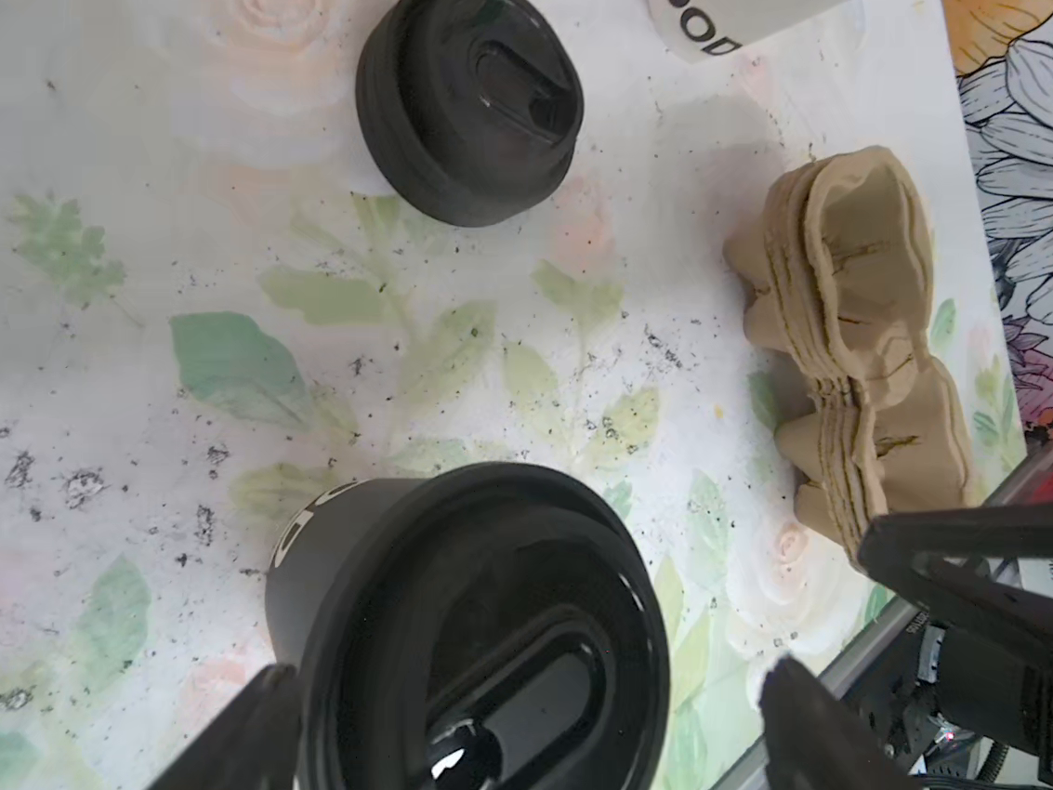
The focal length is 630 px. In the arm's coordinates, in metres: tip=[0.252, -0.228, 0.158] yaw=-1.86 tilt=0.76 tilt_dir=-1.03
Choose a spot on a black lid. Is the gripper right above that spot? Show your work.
Black lid: at (467, 89)
Where the gripper would land: (460, 643)
Error right in the picture ≈ 0.045 m
Error up in the picture ≈ 0.147 m
Picture right, in the arm's axes = (cos(yaw), sin(yaw)) = (cos(-1.86), sin(-1.86)) = (-0.285, -0.958)
Picture up, in the arm's axes = (-sin(yaw), cos(yaw)) = (0.958, -0.285)
Move = error right × picture right + error up × picture up = 0.045 × (-0.285, -0.958) + 0.147 × (0.958, -0.285) = (0.128, -0.085) m
Goal = tip + move = (0.252, -0.228) + (0.128, -0.085) = (0.380, -0.313) m
Distance to move = √(0.128² + (-0.085)²) = 0.154 m
Lined up (within 0.02 m)? 0.154 ≥ 0.02, so no
